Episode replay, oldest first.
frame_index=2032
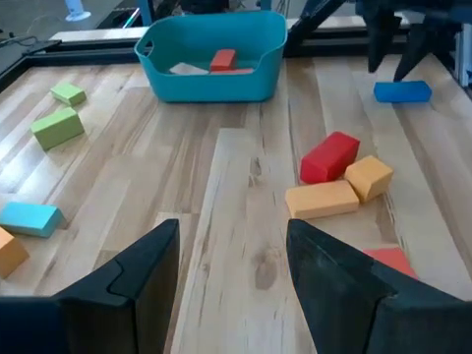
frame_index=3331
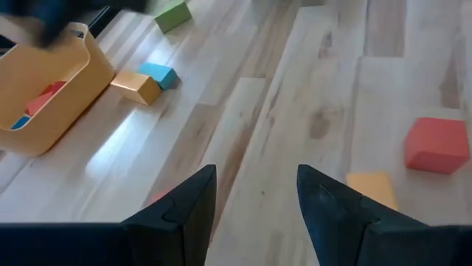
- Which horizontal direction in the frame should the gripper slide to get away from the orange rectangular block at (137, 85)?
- right
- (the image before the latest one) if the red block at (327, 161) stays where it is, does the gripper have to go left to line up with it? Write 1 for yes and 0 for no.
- 0
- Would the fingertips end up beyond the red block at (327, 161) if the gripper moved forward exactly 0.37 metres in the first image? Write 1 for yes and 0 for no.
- 1
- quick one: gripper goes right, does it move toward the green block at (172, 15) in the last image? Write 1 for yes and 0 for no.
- 0
